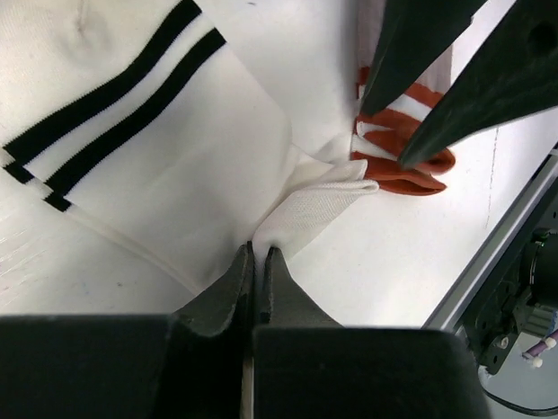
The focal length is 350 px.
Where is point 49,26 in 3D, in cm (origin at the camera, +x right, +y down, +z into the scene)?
(-7.2, -5.7, 10.9)

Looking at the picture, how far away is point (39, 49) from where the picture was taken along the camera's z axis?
10.8 centimetres

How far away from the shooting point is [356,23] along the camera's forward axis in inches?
7.11

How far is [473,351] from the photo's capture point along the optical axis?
27.0 cm

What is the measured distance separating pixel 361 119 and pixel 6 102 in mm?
150

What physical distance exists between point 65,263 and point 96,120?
50mm

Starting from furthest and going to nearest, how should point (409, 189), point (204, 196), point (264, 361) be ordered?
point (409, 189) → point (204, 196) → point (264, 361)

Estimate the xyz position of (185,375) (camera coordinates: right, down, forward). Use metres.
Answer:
(-0.011, 0.020, 0.042)

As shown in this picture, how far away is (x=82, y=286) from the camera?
120 mm

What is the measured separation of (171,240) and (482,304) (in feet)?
0.792

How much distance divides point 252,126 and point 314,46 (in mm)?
53

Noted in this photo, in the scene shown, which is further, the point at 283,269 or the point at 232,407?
the point at 283,269

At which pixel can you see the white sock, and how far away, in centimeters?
[162, 165], 13.1 centimeters

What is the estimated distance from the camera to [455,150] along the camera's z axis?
0.242 meters

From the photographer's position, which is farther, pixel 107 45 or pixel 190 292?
pixel 190 292

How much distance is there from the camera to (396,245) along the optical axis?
0.706ft

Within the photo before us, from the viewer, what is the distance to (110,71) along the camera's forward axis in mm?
120

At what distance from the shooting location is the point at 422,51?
147 millimetres
